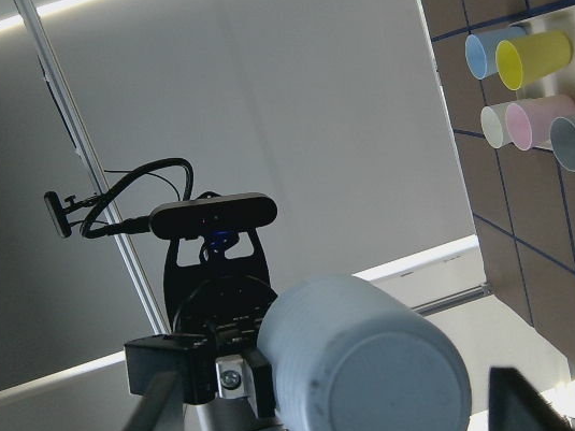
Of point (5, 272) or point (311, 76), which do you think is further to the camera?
point (5, 272)

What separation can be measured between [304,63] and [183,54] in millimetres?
559

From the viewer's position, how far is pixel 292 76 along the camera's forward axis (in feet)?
7.618

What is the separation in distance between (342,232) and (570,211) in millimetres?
1684

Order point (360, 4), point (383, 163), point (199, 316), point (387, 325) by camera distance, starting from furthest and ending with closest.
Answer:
point (383, 163)
point (360, 4)
point (199, 316)
point (387, 325)

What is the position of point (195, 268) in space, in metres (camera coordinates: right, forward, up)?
(-0.066, 0.359, -0.038)

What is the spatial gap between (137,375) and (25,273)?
2.554 m

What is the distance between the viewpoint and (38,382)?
2.616 meters

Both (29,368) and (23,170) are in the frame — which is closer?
(23,170)

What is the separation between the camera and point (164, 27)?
2244 mm

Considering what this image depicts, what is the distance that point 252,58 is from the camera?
90.34 inches

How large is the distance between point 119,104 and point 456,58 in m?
1.685

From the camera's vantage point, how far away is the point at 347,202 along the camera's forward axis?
2495mm

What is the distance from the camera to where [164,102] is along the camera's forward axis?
2.333 metres

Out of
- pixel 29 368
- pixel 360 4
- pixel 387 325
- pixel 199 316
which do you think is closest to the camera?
pixel 387 325

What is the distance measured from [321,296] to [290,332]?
2.2 centimetres

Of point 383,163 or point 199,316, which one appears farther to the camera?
point 383,163

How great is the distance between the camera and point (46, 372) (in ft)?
8.618

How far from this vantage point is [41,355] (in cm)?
260.2

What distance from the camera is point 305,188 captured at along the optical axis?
2467mm

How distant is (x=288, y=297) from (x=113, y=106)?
2.307 metres

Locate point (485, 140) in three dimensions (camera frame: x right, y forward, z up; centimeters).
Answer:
(44.7, 111.9, 17.0)

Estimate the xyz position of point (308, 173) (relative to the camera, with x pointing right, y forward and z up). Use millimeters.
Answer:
(106, 2448, 206)
